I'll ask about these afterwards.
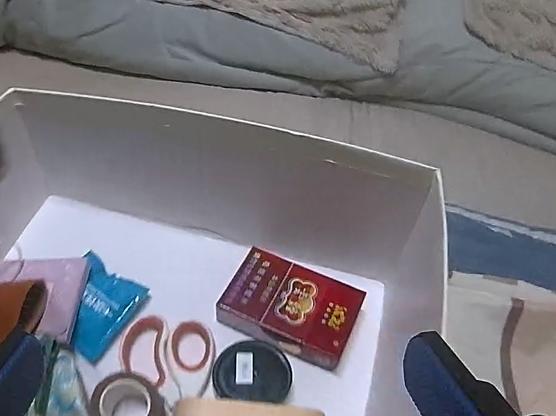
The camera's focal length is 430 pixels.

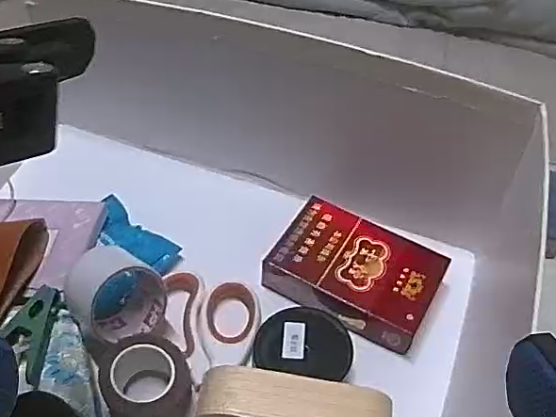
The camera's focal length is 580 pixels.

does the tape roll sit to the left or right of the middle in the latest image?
left
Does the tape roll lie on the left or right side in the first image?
left
